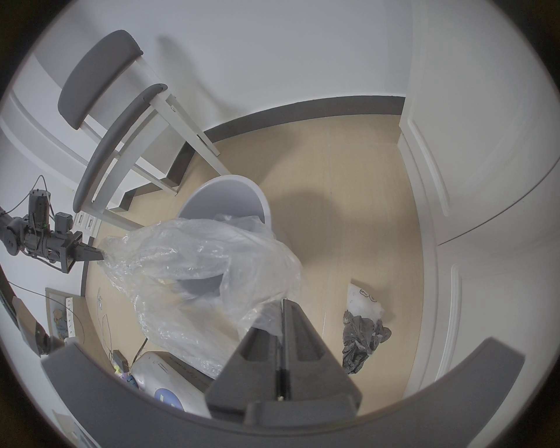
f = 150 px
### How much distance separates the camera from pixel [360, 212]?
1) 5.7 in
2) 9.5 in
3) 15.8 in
3) 15.8 in

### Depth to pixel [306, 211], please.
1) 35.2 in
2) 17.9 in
2) 17.9 in

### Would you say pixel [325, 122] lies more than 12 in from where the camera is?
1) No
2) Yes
2) Yes

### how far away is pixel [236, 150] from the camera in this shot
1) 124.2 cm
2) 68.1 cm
2) 68.1 cm

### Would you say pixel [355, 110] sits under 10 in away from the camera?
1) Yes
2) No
2) No

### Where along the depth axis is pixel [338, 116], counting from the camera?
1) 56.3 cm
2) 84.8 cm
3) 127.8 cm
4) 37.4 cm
1) 56.3 cm

